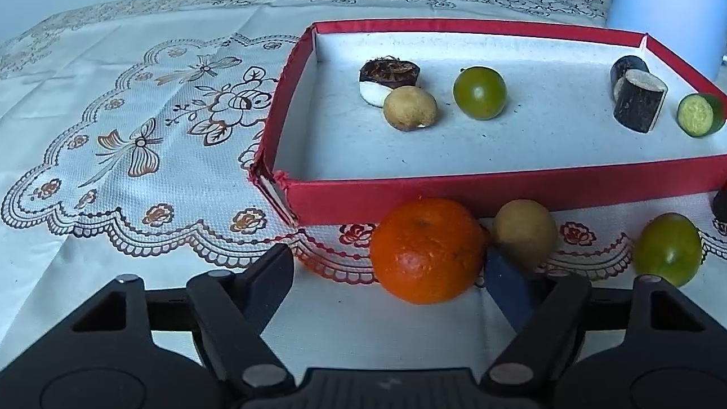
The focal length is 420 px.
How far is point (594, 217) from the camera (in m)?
0.199
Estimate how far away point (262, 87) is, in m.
0.308
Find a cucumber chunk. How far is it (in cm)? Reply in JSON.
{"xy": [700, 115], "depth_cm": 24.9}
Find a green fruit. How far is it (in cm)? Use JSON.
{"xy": [479, 92], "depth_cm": 25.5}
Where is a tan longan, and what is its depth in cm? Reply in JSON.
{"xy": [410, 109], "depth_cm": 24.3}
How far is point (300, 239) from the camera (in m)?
0.186
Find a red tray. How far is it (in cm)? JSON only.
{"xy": [506, 190], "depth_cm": 18.0}
